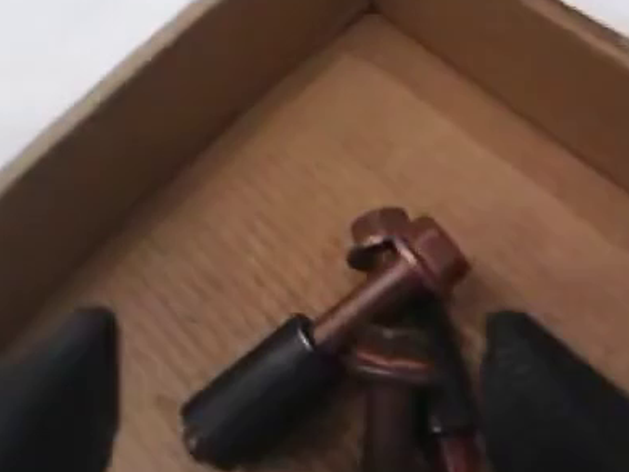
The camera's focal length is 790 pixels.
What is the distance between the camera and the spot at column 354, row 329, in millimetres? 177 millimetres
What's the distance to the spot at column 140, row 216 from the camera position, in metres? 0.215 metres
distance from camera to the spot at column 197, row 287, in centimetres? 20.6 centimetres
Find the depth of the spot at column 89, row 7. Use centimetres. 24.9 centimetres
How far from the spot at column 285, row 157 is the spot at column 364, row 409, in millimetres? 70 millimetres
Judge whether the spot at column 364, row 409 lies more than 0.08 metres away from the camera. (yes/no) yes
